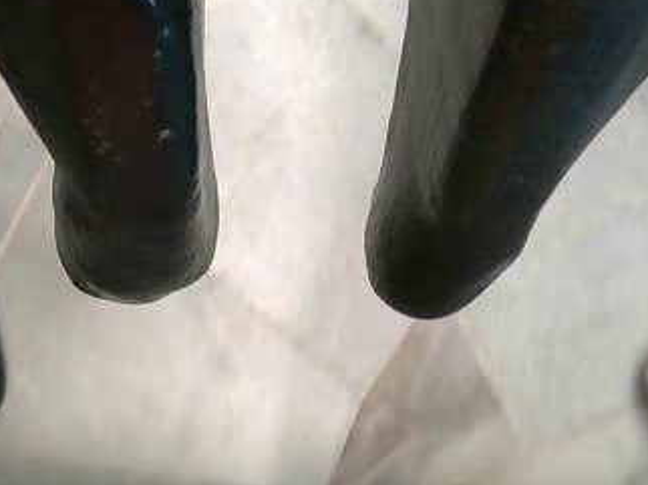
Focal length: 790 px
From the camera's viewpoint, the farther of pixel (574, 304) and pixel (111, 246) is pixel (574, 304).
From where the picture was taken, pixel (455, 477) is about 687 millimeters away.
Between pixel (626, 210) and pixel (333, 254), the one closer to the camera is pixel (333, 254).
The real-world distance between pixel (574, 304) and pixel (329, 71) is approximately 308 millimeters.
The camera sees pixel (224, 465) at a depth of 621 millimeters.
